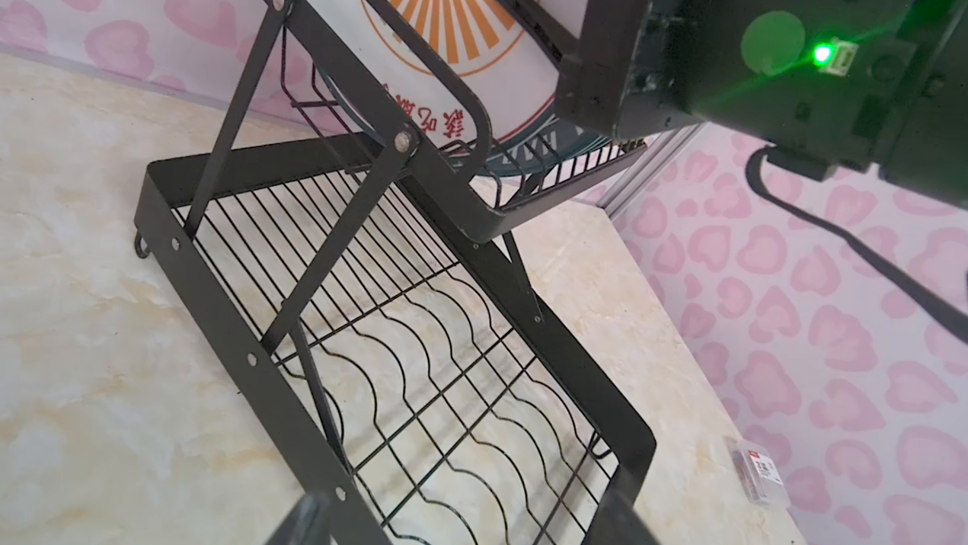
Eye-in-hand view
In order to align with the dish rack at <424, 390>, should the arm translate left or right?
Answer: Left, judging by the image.
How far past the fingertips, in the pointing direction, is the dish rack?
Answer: It's 10.7 in.
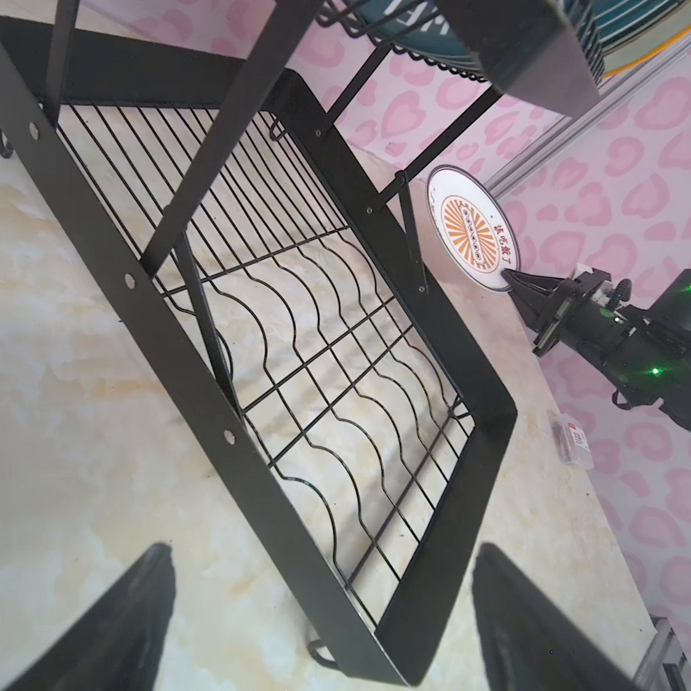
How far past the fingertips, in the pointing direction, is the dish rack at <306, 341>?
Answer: It's 9.0 in.
